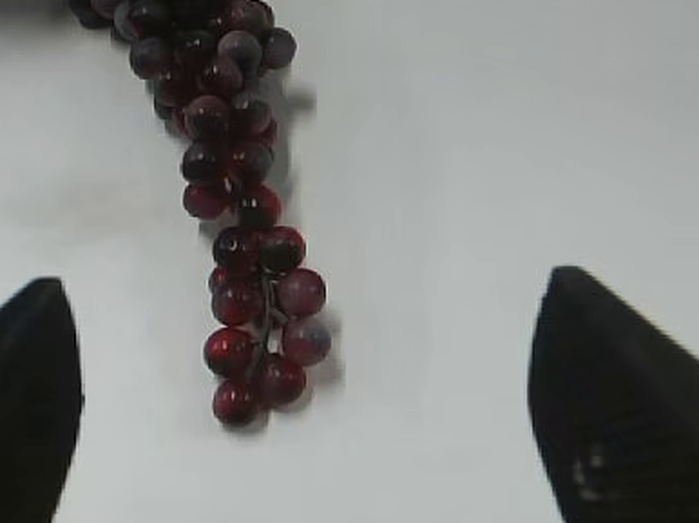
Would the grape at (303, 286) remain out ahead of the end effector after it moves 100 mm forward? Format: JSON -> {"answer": true}
